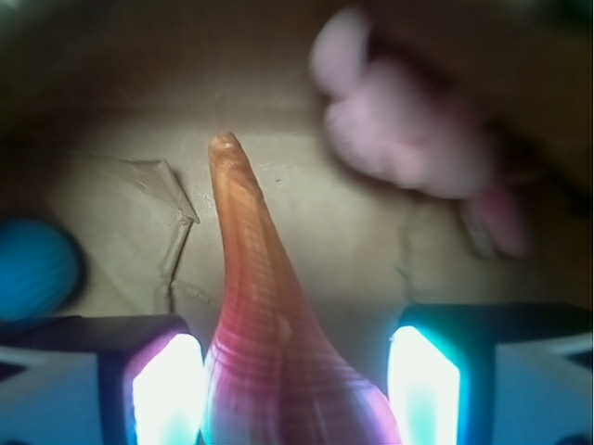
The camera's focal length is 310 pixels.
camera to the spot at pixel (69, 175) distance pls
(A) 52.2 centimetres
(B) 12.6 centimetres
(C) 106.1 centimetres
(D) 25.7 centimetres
(B) 12.6 centimetres
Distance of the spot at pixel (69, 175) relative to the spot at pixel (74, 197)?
1.0 centimetres
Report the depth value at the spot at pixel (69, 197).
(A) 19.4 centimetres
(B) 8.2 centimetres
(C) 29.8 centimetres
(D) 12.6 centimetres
(D) 12.6 centimetres
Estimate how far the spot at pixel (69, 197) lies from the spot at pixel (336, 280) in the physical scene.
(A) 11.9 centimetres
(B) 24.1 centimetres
(A) 11.9 centimetres
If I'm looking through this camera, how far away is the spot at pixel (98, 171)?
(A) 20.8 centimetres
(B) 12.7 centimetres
(B) 12.7 centimetres
